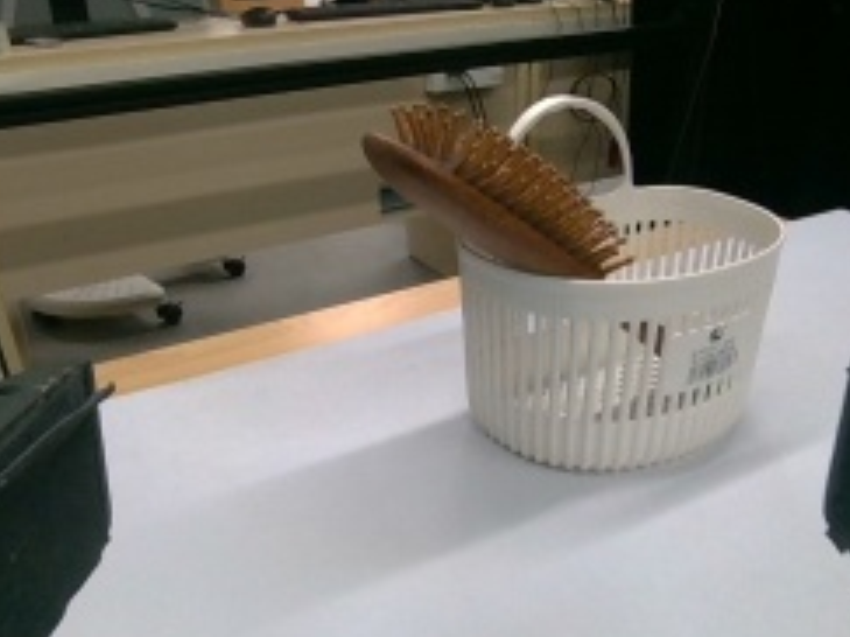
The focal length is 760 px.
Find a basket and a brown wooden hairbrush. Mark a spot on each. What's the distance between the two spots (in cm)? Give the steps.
Basket: pixel (610, 362), depth ~ 32.7 cm
Brown wooden hairbrush: pixel (459, 169), depth ~ 28.7 cm
Gap across the image ~ 10.1 cm
Depth gap = 32.7 - 28.7 = 4.0 cm
Straight-line distance = sqrt(gap across the image**2 + depth gap**2) = sqrt(10.1**2 + 4.0**2) = 10.9 cm
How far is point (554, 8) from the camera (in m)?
1.625
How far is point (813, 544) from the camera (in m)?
0.308
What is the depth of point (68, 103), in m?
1.026
